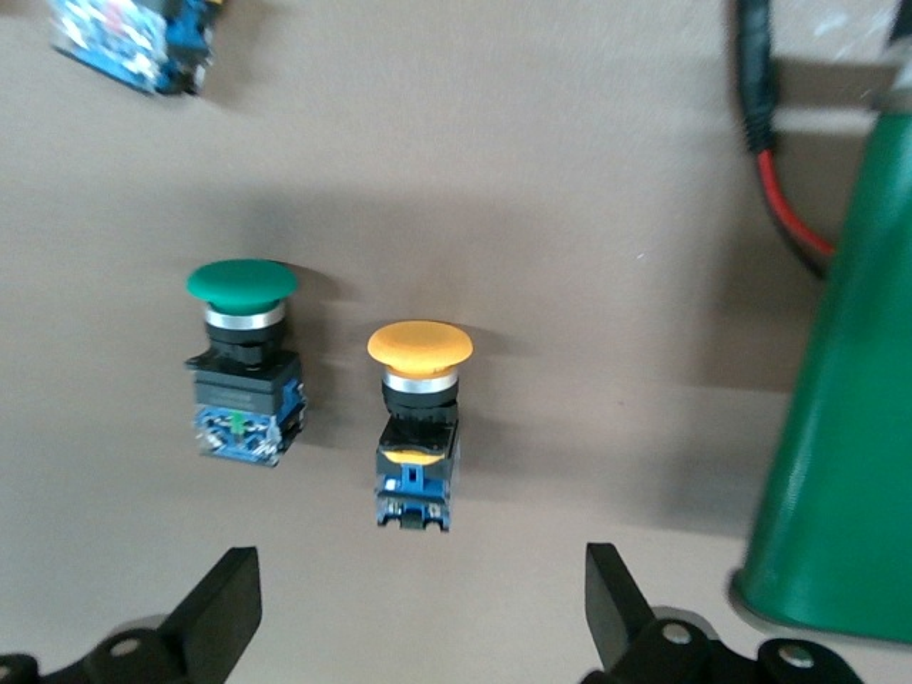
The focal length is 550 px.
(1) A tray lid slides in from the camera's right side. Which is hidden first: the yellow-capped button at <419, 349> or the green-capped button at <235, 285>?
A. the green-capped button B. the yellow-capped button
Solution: B. the yellow-capped button
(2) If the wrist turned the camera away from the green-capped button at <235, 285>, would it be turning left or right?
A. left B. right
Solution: B. right
